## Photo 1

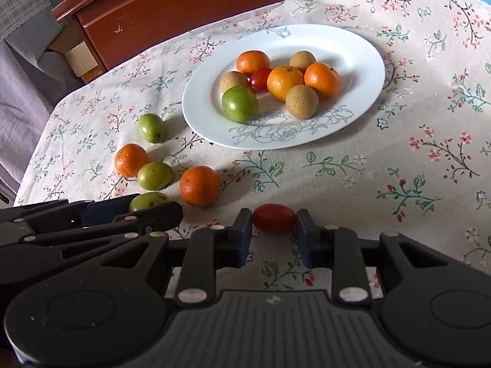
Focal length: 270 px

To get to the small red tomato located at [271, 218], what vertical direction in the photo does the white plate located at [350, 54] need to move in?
Down
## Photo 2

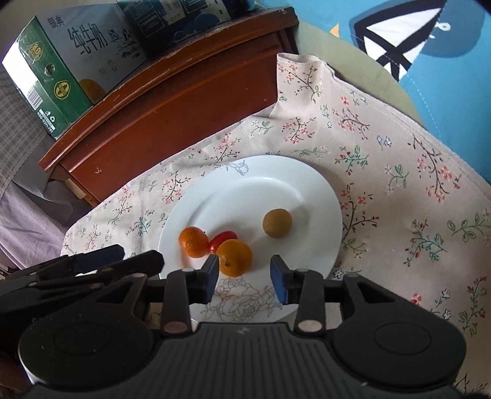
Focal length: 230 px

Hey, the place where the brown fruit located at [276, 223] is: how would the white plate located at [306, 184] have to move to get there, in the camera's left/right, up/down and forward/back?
Left by 3.7 cm, down by 3.9 cm and back by 2.8 cm
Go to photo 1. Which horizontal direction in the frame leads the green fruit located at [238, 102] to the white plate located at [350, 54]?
Right
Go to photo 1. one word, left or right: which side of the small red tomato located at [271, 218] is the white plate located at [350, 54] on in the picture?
Right
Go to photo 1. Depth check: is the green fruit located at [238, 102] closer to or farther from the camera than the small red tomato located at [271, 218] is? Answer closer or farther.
Farther
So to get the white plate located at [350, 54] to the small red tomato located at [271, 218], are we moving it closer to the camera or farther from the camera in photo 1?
Closer
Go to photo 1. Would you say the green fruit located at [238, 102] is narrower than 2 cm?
No
